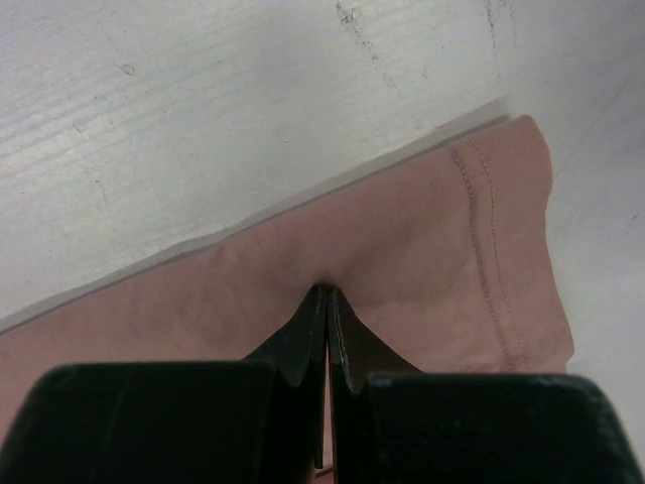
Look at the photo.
> Let me check the distance from the surface at [131, 120] to the surface at [100, 287].
0.064 metres
> Tell me the distance between the camera and the surface at [210, 221].
0.139 metres
> Figure out whether the surface at [110, 144] or the surface at [100, 287] is nearer the camera.
the surface at [110, 144]
> How much distance separates the camera from the surface at [131, 120]?
0.124 metres
> What distance is the surface at [33, 235] from the camera at?
0.136 metres
> Judging from the image, how far is the surface at [210, 221] from the surface at [33, 235]?
0.061 metres
